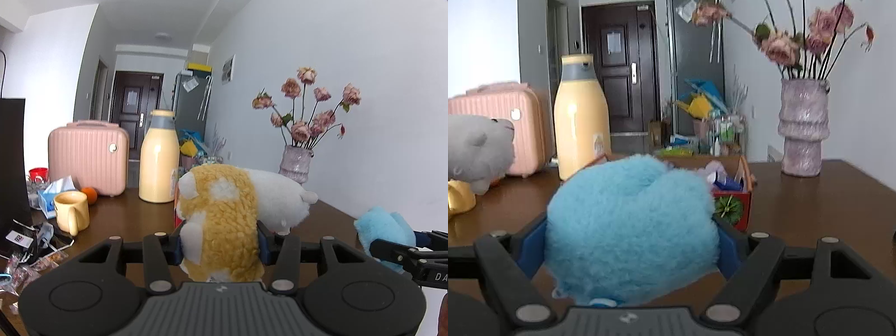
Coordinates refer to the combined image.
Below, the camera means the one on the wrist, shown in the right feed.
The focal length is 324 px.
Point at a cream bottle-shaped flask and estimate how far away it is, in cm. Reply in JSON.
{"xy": [581, 116], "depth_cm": 77.4}
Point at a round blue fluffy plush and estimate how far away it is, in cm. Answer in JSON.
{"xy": [629, 220], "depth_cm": 12.1}
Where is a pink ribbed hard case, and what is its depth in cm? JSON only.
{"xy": [528, 137], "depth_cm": 81.6}
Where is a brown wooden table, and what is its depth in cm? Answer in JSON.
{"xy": [825, 203], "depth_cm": 56.4}
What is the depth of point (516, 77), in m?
2.98
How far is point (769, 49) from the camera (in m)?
0.58
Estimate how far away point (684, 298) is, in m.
0.35
